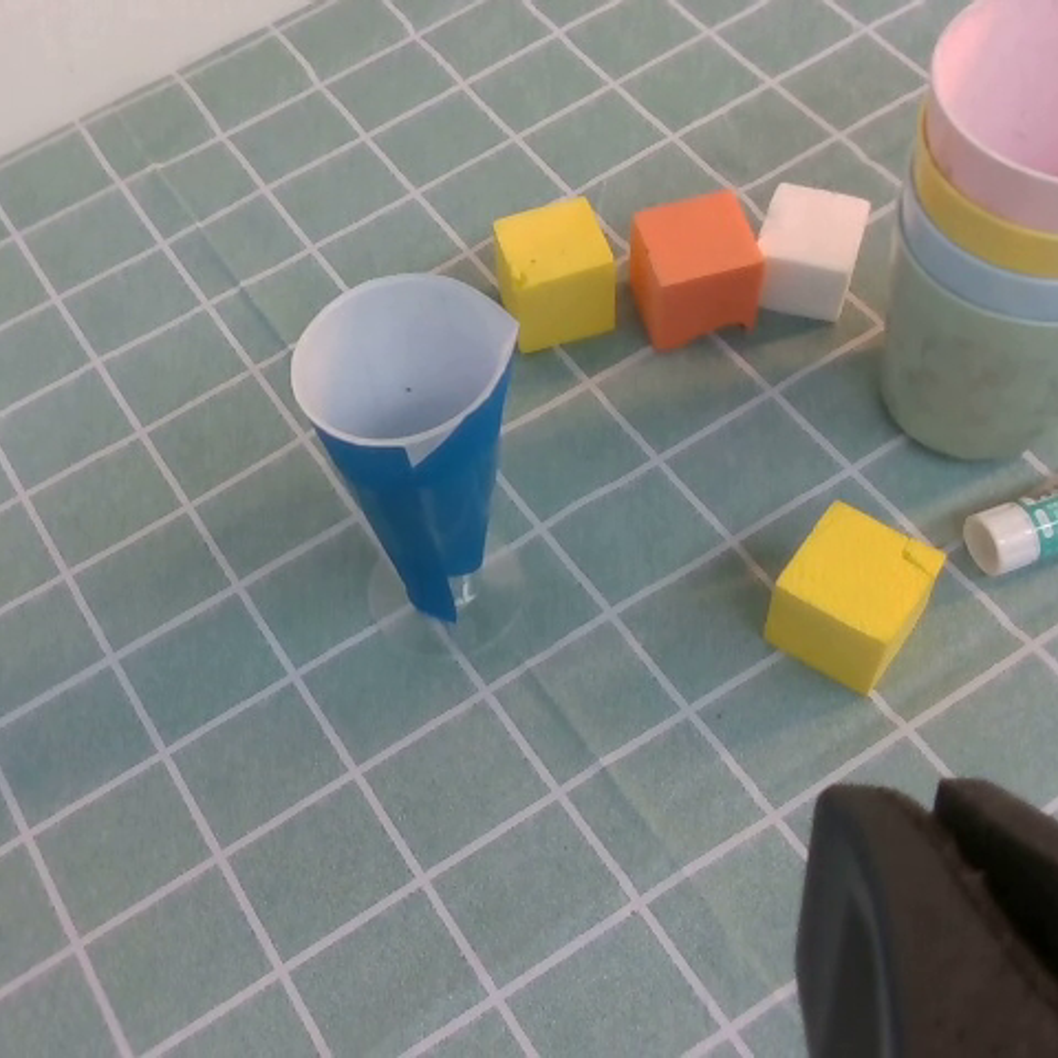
**Exceeds 1.8 cm in width: the white block @ x=814, y=247?**
yes

**i need the depth for the white block @ x=814, y=247
No need to be exact.**
46 cm

